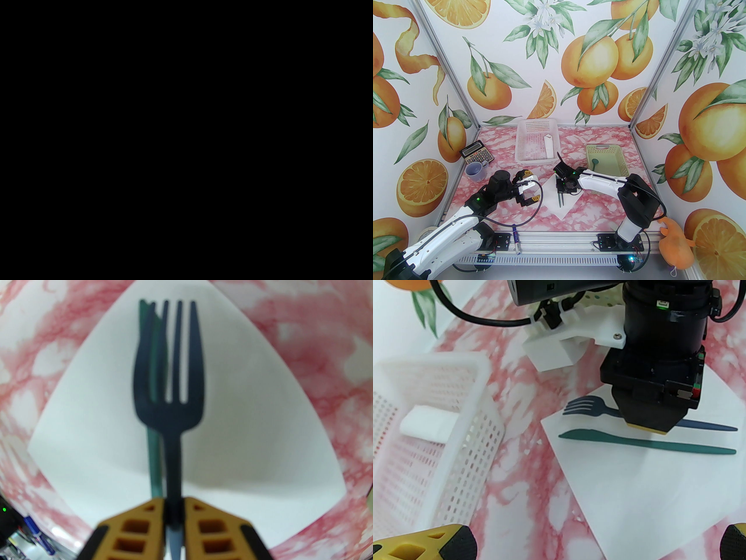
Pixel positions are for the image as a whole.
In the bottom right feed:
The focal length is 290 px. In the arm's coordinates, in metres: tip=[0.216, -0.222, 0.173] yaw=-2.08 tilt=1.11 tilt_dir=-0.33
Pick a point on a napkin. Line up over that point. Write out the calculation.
Napkin: at (663, 491)
Spot straight below the gripper: (646, 559)
Gap right in the image ≈ 0.021 m
Gap up in the image ≈ 0.062 m
Image right, in the arm's axes = (cos(yaw), sin(yaw)) = (cos(-2.08), sin(-2.08)) = (-0.487, -0.873)
Image up, in the arm's axes = (-sin(yaw), cos(yaw)) = (0.873, -0.487)
Move = gap right * image right + gap up * image up = 0.021 * (-0.487, -0.873) + 0.062 * (0.873, -0.487) = (0.044, -0.049) m
Target = tip + move = (0.216, -0.222) + (0.044, -0.049) = (0.260, -0.271) m
Distance to move = sqrt(0.044^2 + (-0.049)^2) = 0.066 m
Lined up before moving (within 0.02 m)? 0.066 >= 0.02, so no
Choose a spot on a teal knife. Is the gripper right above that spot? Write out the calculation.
Teal knife: at (645, 443)
Spot straight below the gripper: (646, 559)
Gap right in the image ≈ 0.010 m
Gap up in the image ≈ 0.115 m
Image right, in the arm's axes = (cos(yaw), sin(yaw)) = (cos(-2.08), sin(-2.08)) = (-0.487, -0.873)
Image up, in the arm's axes = (-sin(yaw), cos(yaw)) = (0.873, -0.487)
Move = gap right * image right + gap up * image up = 0.010 * (-0.487, -0.873) + 0.115 * (0.873, -0.487) = (0.096, -0.065) m
Target = tip + move = (0.216, -0.222) + (0.096, -0.065) = (0.312, -0.287) m
Distance to move = sqrt(0.096^2 + (-0.065)^2) = 0.116 m
Lined up (within 0.02 m)? 0.116 >= 0.02, so no
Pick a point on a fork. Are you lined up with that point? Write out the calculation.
Fork: at (586, 406)
Spot straight below the gripper: (646, 559)
Gap right in the image ≈ -0.052 m
Gap up in the image ≈ 0.174 m
Image right, in the arm's axes = (cos(yaw), sin(yaw)) = (cos(-2.08), sin(-2.08)) = (-0.487, -0.873)
Image up, in the arm's axes = (-sin(yaw), cos(yaw)) = (0.873, -0.487)
Move = gap right * image right + gap up * image up = -0.052 * (-0.487, -0.873) + 0.174 * (0.873, -0.487) = (0.177, -0.039) m
Target = tip + move = (0.216, -0.222) + (0.177, -0.039) = (0.393, -0.261) m
Distance to move = sqrt(0.177^2 + (-0.039)^2) = 0.181 m
Lined up (within 0.02 m)? 0.181 >= 0.02, so no
